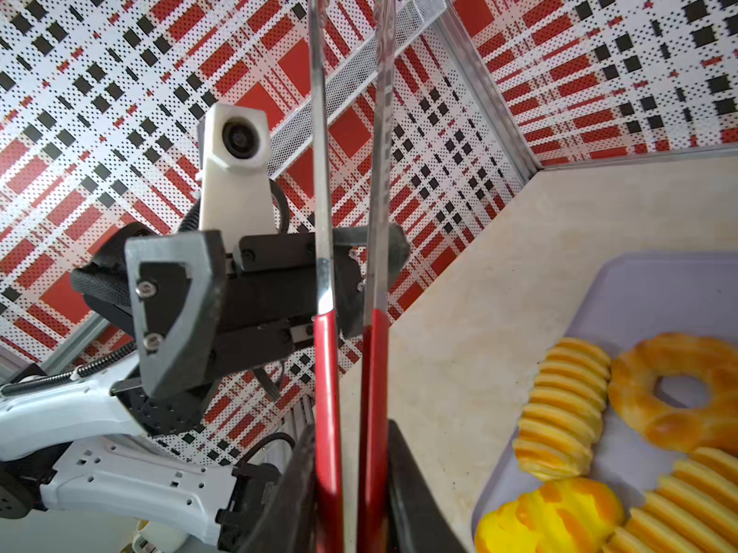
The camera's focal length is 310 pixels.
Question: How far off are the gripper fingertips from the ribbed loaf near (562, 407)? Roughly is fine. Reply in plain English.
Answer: The distance separating the ribbed loaf near (562, 407) from the fingertips is 304 mm.

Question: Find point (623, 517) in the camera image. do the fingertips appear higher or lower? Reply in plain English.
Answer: In the camera image, the fingertips appear higher than point (623, 517).

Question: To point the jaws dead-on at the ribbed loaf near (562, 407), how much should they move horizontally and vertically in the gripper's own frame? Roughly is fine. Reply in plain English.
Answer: In the gripper's frame, pointing the fingers straight at the ribbed loaf near (562, 407) calls for a shift of 210 mm to the right and 160 mm down.

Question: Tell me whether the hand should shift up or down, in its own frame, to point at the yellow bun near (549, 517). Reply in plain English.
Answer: For pointing at the yellow bun near (549, 517), the required vertical shift in the end effector's frame is down.

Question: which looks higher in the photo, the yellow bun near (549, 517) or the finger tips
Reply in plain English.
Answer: In the photo, the finger tips appear higher than the yellow bun near (549, 517).

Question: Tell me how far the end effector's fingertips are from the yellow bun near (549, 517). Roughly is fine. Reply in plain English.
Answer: From the fingertips, the distance to the yellow bun near (549, 517) comes to 267 mm.

